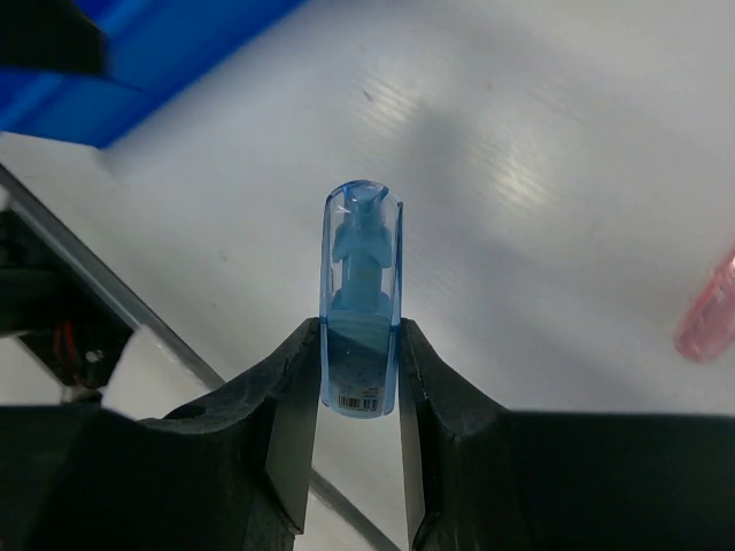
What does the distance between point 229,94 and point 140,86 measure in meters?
0.061

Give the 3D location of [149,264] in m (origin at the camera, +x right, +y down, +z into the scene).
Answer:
(-0.191, -0.006, 0.376)

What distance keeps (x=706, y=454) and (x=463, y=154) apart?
253 millimetres

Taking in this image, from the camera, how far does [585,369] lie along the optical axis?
0.827 ft

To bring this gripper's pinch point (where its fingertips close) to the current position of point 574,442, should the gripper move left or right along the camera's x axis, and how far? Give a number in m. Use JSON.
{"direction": "right", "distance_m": 0.020}

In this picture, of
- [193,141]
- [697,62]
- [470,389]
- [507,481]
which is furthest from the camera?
[193,141]

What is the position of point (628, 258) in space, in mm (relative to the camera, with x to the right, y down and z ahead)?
(134, -7, 239)

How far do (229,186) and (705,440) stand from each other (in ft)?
1.125

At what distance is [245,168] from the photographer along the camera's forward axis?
331 mm

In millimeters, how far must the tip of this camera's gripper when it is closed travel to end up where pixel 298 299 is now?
180

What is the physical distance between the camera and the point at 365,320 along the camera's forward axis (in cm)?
13.3

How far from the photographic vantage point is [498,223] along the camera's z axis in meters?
0.264

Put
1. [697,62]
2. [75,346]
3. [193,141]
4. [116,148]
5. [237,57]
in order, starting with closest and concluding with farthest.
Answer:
[697,62]
[237,57]
[193,141]
[116,148]
[75,346]

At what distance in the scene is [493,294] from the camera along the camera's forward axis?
26.9cm

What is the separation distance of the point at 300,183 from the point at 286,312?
9.3 cm

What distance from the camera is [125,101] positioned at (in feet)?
1.079

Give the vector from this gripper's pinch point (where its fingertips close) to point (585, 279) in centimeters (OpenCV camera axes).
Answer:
(12.1, -1.5, 9.9)

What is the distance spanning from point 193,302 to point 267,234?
0.298 ft

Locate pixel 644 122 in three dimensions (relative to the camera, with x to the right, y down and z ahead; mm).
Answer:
(139, -78, 232)

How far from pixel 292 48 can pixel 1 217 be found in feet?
1.134

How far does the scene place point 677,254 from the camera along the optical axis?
9.08 inches

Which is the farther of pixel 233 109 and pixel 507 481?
pixel 233 109

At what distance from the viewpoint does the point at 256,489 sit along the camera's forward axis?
0.066 meters

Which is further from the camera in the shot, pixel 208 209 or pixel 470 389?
pixel 208 209

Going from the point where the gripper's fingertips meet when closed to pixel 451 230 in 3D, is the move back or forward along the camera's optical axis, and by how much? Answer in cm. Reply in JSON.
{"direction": "forward", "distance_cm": 12.6}

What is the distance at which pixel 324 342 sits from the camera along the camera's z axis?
0.137m

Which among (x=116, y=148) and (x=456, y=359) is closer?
(x=456, y=359)
